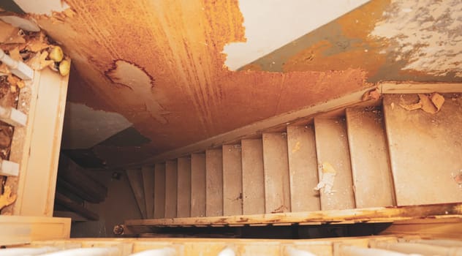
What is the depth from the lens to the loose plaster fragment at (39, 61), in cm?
179.4
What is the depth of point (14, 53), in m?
1.733
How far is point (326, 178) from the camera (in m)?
2.514
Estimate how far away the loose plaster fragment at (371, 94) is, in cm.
222.5
